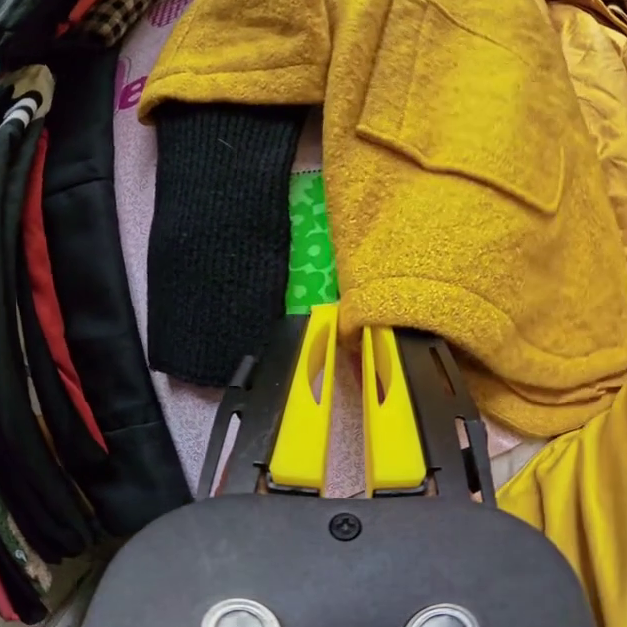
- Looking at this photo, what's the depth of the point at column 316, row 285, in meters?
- It's 0.195 m away.
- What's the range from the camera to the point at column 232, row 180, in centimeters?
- It's 17.4 cm away.
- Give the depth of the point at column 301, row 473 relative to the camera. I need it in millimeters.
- Looks like 63 mm.
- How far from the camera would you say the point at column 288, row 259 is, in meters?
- About 0.180 m from the camera.
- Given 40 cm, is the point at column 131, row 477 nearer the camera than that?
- Yes
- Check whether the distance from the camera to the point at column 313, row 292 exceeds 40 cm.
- No
